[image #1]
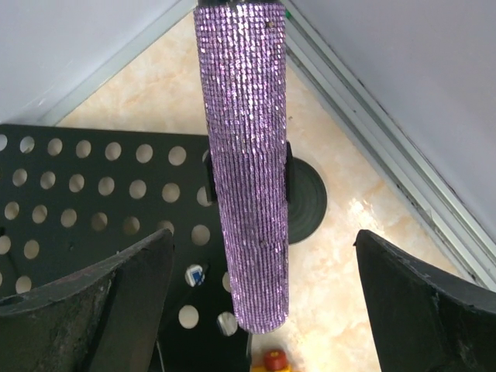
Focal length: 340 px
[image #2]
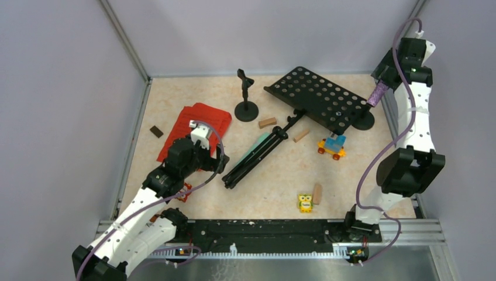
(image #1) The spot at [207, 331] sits 34.8 cm from the camera.
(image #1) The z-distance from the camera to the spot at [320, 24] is 40.9 cm.
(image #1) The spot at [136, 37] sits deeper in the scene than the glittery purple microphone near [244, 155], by 31.9 cm.
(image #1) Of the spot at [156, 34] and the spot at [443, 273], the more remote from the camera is the spot at [156, 34].
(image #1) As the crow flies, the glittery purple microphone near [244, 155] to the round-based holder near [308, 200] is 25.0 cm.
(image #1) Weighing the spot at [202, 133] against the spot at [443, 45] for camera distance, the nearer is the spot at [443, 45].
